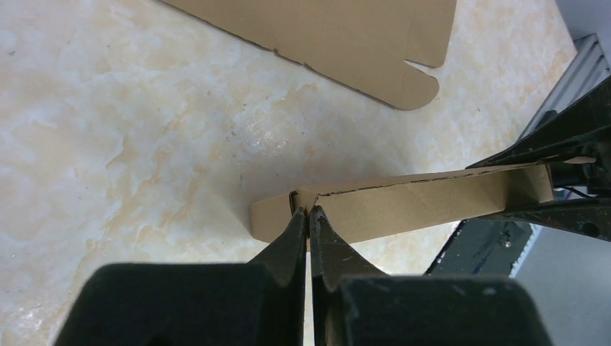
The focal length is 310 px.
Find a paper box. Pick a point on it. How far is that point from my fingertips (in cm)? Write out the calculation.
Where the fingertips would meet: at (310, 213), depth: about 14.9 cm
Paper box: at (376, 208), depth: about 16.6 cm
Forward = object depth - fingertip depth = 16.6 - 14.9 = 1.7 cm
Right of the fingertips: about 3.5 cm
Down from the fingertips: about 0.0 cm
Distance = sqrt(forward^2 + right^2 + down^2) = sqrt(1.7^2 + 3.5^2 + 0.0^2) = 3.9 cm
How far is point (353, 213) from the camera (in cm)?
15.9
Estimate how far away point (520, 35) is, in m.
0.467
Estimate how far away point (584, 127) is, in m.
0.154
